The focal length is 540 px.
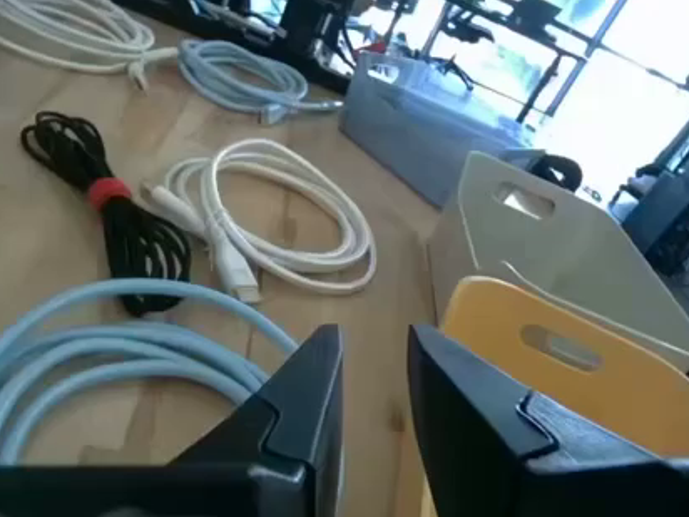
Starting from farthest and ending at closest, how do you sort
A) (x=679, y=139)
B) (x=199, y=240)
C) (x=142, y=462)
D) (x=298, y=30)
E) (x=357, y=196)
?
(x=679, y=139)
(x=298, y=30)
(x=357, y=196)
(x=199, y=240)
(x=142, y=462)

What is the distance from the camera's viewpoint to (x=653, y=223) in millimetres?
3448

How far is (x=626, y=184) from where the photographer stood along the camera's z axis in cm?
441.4

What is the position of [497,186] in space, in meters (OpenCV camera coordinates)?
(0.127, -0.060, 0.454)

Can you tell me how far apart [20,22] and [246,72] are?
0.774 ft

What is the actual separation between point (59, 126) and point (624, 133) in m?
5.134

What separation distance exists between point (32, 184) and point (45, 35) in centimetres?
20.2

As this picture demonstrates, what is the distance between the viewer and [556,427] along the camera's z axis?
6.7 centimetres

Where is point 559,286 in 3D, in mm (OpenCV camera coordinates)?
(187, 25, 474)

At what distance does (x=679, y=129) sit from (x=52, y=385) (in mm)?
5227

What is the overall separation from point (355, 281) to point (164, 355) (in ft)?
0.500

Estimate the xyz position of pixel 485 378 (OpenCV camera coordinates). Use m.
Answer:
(0.021, 0.018, 0.083)

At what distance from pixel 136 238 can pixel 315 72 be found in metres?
0.461

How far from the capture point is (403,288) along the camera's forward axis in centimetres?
39.0

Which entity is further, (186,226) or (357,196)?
(357,196)

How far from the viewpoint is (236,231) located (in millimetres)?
330

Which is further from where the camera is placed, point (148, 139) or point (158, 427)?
point (148, 139)

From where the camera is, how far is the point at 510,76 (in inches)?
192.87

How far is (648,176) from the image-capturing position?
173.08 inches

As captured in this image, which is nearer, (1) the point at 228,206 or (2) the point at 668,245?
(1) the point at 228,206

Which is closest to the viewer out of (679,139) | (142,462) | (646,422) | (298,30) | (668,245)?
(142,462)

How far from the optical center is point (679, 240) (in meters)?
3.363

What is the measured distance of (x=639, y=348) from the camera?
28.0cm
